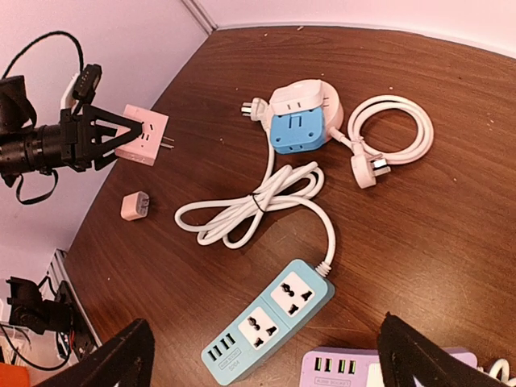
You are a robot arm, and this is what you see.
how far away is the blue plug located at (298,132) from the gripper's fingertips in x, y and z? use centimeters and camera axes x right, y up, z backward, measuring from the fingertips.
4.0, 12.2, -21.4
